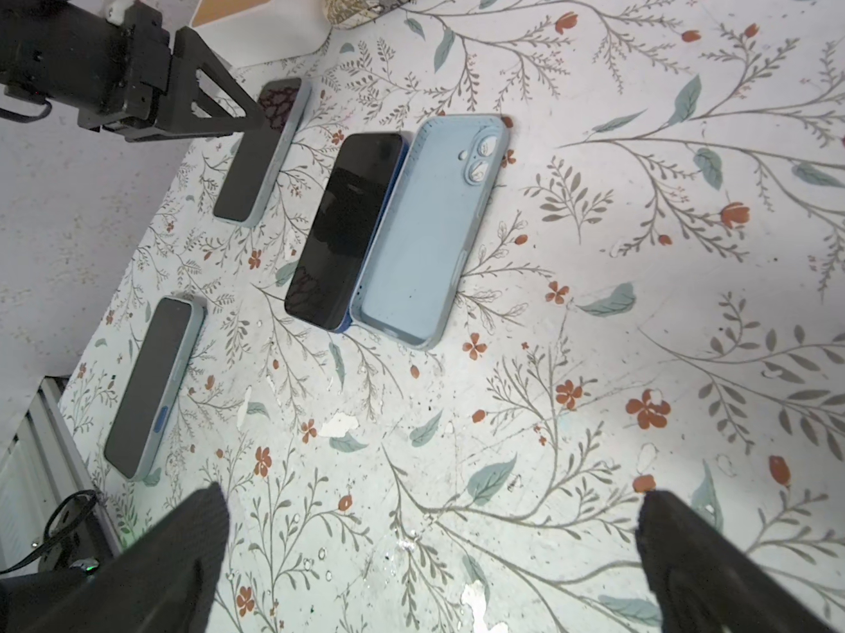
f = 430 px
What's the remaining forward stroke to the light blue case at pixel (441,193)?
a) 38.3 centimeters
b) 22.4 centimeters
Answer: b) 22.4 centimeters
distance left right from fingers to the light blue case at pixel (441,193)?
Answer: Right by 0.7 centimeters.
